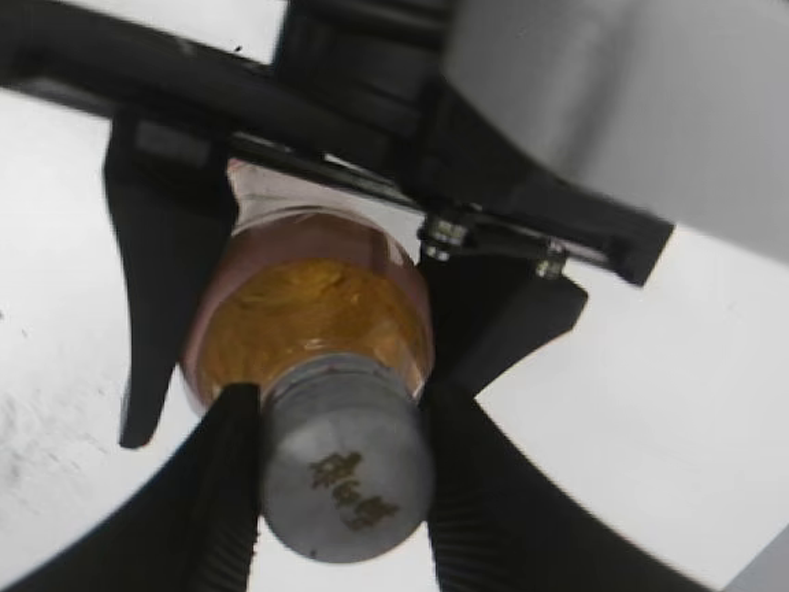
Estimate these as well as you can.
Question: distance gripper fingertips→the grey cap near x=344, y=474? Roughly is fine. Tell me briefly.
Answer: approx 2 cm

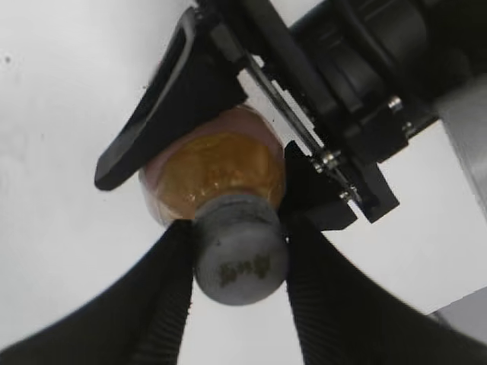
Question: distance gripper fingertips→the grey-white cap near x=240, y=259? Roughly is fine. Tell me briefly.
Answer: approx 2 cm

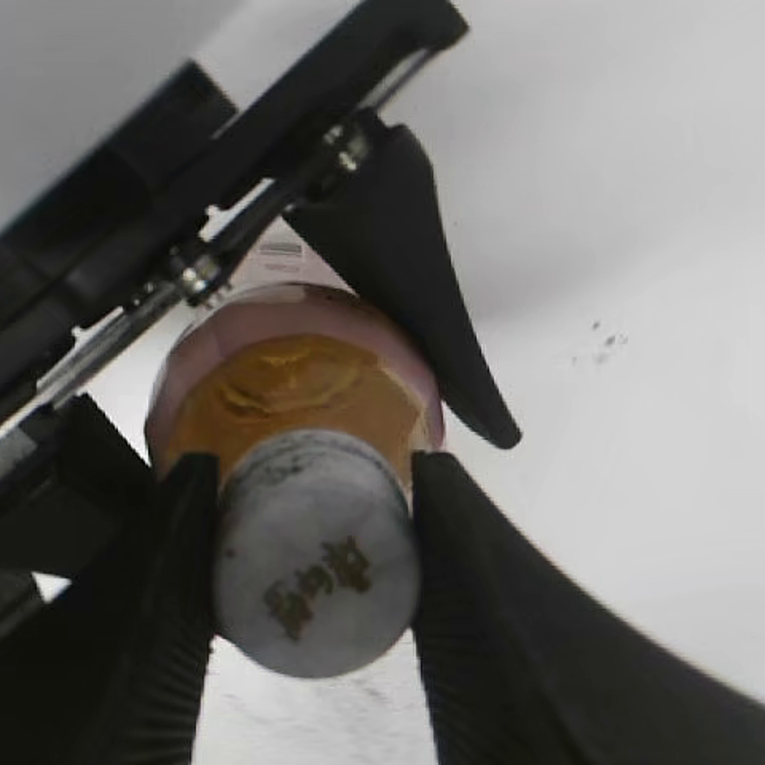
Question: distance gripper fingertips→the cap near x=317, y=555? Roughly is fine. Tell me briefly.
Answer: approx 2 cm

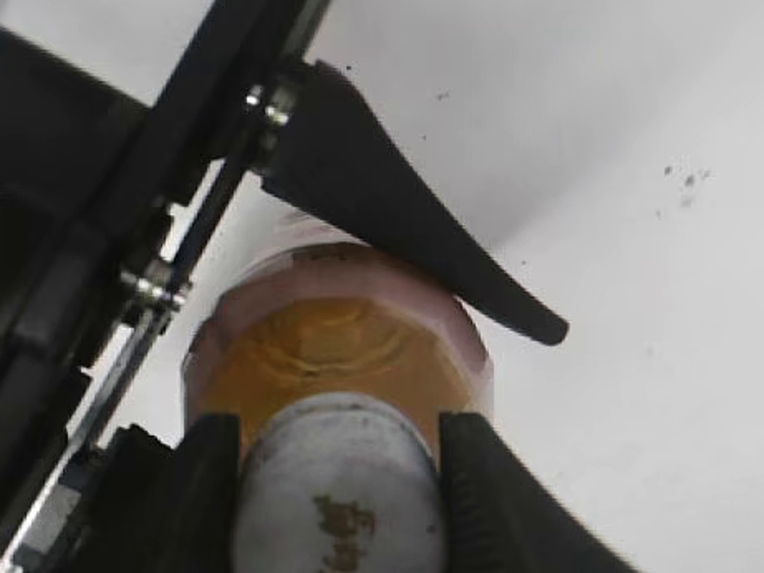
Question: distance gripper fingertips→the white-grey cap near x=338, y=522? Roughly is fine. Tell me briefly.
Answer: approx 2 cm

